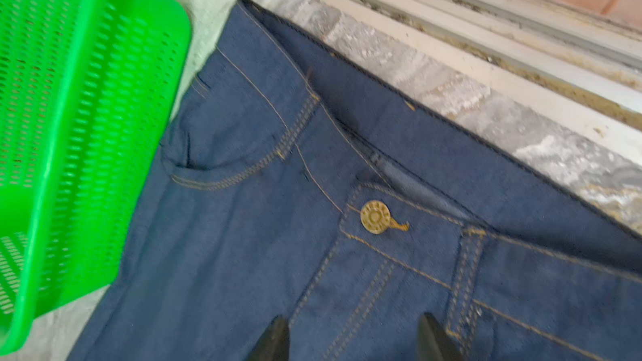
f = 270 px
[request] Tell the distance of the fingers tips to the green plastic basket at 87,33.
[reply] About 9.9 in.
